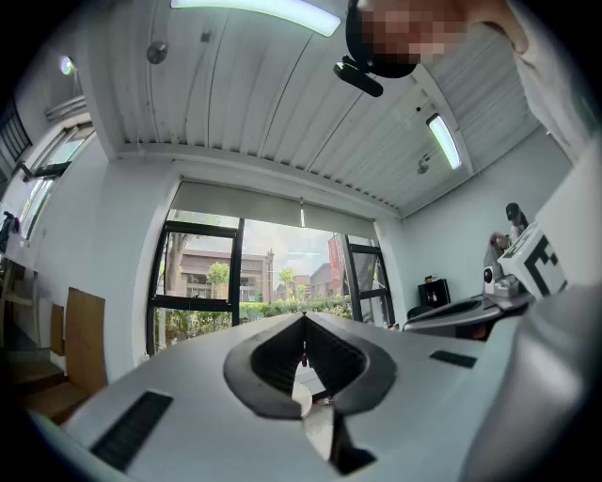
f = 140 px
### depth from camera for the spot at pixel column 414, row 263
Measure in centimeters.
The spot at pixel column 414, row 263 sits 264.0 centimeters from the camera.

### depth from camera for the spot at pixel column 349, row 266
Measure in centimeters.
The spot at pixel column 349, row 266 sits 211.7 centimeters from the camera.

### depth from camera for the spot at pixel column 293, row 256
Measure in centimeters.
The spot at pixel column 293, row 256 sits 182.9 centimeters from the camera.

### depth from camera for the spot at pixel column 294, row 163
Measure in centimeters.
The spot at pixel column 294, row 163 sits 187.4 centimeters from the camera.

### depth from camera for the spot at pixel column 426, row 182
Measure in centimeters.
The spot at pixel column 426, row 182 sits 222.3 centimeters from the camera.

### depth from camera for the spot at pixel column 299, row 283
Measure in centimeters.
The spot at pixel column 299, row 283 sits 174.5 centimeters from the camera.

